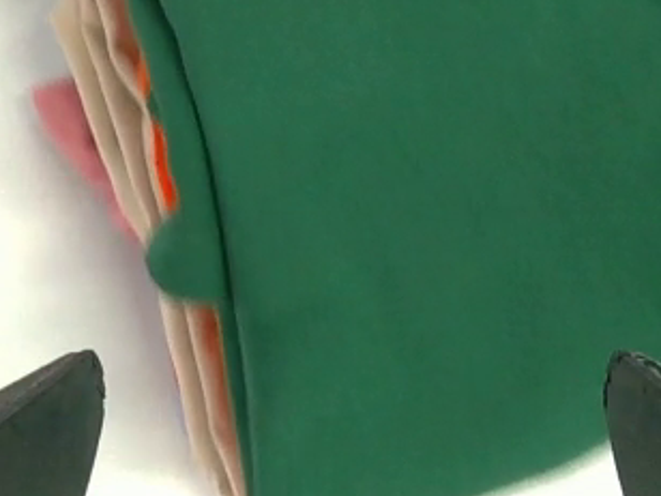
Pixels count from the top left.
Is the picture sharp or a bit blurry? a bit blurry
For this image, determine the depth of the dark green t-shirt near 507,174. Give it in centimeters. Just the number. 27.6
Let me know the depth of point 380,117. Give it in centimeters. Just the number. 25.9
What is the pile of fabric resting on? a white surface
Check whether the distance from the camera to point 647,449 exceeds 26 centimeters. no
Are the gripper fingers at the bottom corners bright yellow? No, the gripper fingers are dark grey or black.
